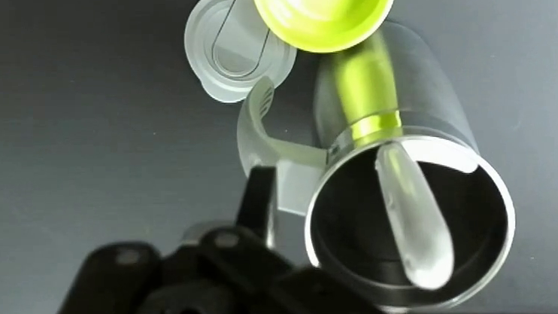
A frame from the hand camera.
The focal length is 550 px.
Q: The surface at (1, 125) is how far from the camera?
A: About 48.2 cm.
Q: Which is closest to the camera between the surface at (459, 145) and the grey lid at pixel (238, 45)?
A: The surface at (459, 145).
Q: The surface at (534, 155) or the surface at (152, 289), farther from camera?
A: The surface at (534, 155).
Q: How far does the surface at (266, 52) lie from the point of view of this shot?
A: About 42.1 cm.
